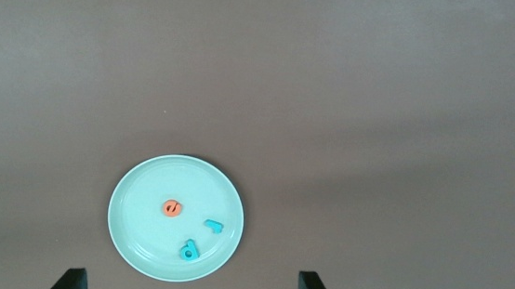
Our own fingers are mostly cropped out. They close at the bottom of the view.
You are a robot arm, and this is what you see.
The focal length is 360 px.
How much space is there between your fingertips and the blue plate at pixel (168, 246)?
Answer:
40.8 centimetres.
